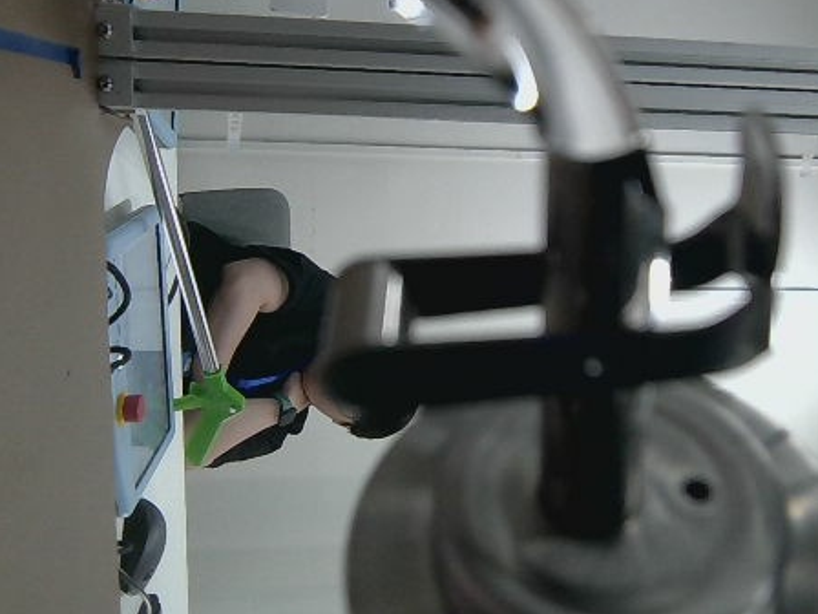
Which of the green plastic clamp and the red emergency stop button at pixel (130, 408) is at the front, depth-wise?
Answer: The red emergency stop button
